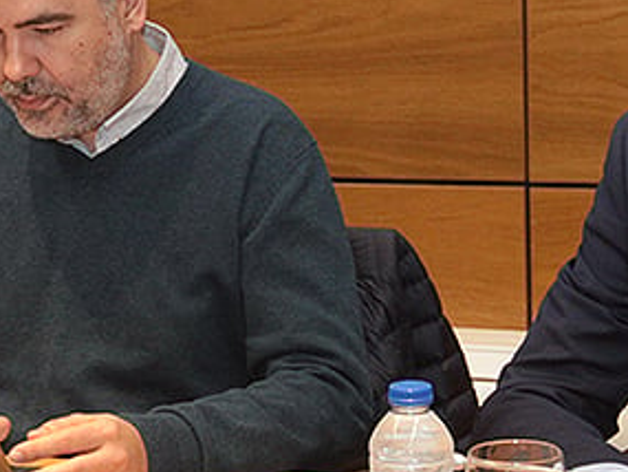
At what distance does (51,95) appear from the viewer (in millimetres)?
2569

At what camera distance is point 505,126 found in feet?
12.1

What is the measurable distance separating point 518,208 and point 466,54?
31 cm

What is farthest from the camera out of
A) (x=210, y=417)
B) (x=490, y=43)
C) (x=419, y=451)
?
(x=490, y=43)

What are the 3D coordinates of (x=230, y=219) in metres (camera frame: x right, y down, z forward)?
(-0.11, -0.02, 2.62)

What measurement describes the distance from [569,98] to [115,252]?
1271 millimetres

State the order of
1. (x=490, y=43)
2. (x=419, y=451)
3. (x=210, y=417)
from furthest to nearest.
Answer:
(x=490, y=43) > (x=210, y=417) > (x=419, y=451)

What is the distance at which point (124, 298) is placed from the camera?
8.67ft

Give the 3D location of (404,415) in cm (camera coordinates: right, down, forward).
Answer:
(9, 17, 186)

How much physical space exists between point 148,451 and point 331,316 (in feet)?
1.42

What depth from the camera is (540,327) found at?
101 inches

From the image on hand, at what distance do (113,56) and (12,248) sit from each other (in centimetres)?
31

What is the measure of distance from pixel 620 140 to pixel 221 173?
1.74 feet

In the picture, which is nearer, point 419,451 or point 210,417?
point 419,451

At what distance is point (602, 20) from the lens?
11.8 feet

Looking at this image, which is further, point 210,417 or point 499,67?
point 499,67

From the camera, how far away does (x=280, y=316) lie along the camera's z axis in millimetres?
2541

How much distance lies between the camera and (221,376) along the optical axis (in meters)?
2.67

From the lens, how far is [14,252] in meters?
2.69

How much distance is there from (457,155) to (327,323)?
1.26 meters

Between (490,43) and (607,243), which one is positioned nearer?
(607,243)

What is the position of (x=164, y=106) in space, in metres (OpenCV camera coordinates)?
(-0.21, -0.18, 2.70)

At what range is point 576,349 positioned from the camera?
253cm
